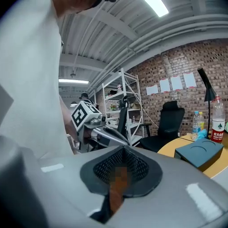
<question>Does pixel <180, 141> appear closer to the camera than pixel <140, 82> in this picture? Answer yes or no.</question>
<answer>yes</answer>
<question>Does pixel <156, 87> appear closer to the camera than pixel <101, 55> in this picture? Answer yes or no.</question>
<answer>yes</answer>
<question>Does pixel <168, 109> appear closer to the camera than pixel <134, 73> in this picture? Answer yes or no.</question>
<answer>yes</answer>
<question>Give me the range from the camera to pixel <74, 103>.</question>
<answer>13 feet</answer>
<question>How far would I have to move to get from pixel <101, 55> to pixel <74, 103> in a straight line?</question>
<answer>11 feet</answer>
